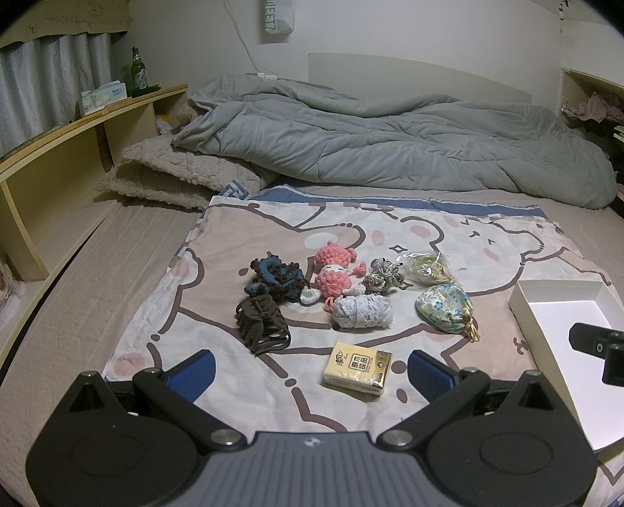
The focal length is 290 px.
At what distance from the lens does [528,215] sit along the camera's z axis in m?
0.67

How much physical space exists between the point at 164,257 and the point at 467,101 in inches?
49.43

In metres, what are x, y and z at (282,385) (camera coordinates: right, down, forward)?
(-0.036, 0.123, 0.342)

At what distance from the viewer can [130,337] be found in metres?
0.36

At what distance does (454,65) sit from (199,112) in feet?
3.71

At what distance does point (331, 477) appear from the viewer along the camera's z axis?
49mm

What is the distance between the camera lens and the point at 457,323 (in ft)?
1.24

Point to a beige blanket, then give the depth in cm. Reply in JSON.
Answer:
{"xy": [175, 175], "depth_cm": 65.0}

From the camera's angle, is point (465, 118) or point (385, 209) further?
point (465, 118)

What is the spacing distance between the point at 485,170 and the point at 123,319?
1042 mm

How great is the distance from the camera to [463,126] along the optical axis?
89.8 cm

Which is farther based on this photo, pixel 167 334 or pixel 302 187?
pixel 302 187

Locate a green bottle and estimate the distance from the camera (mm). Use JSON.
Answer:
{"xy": [137, 74], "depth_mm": 840}

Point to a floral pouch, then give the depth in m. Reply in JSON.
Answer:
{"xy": [445, 307], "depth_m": 0.388}

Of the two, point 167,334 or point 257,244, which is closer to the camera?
point 167,334

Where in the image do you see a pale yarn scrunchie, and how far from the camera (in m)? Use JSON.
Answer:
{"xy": [362, 311], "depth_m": 0.385}

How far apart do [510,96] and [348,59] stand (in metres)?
0.83

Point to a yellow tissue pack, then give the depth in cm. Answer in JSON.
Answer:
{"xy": [358, 369], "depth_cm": 32.9}

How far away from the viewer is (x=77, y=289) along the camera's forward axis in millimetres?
458

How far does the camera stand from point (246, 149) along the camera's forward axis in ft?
2.27

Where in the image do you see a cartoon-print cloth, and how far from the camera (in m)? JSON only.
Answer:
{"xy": [351, 233], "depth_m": 0.576}

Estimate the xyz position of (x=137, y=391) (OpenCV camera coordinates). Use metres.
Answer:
(-0.058, 0.035, 0.080)

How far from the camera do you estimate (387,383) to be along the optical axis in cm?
33.6
